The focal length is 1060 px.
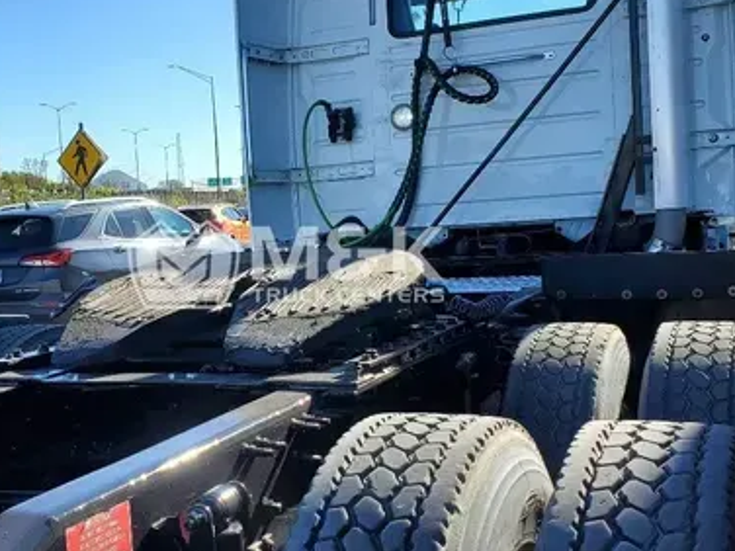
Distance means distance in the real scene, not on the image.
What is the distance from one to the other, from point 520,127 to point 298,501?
11.9ft

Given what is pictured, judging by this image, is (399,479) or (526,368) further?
(526,368)

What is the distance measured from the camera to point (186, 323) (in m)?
3.44

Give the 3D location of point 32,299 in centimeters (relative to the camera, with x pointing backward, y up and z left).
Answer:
(-1048, -25, 339)

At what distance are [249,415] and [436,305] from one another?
5.89 feet

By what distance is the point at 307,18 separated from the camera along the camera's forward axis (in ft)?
20.1

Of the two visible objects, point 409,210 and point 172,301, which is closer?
point 172,301

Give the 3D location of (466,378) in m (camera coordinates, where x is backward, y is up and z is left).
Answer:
(-3.68, -0.35, -0.34)

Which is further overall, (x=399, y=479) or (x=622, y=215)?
(x=622, y=215)

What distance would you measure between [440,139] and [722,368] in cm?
264

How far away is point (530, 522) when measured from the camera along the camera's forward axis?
223 cm

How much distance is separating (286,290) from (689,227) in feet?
9.20

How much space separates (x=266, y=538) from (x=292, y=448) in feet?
0.79

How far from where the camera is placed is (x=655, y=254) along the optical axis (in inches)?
169

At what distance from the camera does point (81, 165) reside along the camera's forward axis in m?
21.8

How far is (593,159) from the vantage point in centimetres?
564

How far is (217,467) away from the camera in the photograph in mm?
2101

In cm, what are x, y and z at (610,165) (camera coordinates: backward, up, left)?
(-562, 58, -126)

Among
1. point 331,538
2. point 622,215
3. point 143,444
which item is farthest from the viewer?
point 622,215

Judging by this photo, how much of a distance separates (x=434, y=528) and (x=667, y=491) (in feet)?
1.38

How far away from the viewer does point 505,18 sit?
18.8 ft

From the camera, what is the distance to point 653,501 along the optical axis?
190 cm

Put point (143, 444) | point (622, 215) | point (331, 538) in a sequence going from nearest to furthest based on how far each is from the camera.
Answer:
1. point (331, 538)
2. point (143, 444)
3. point (622, 215)
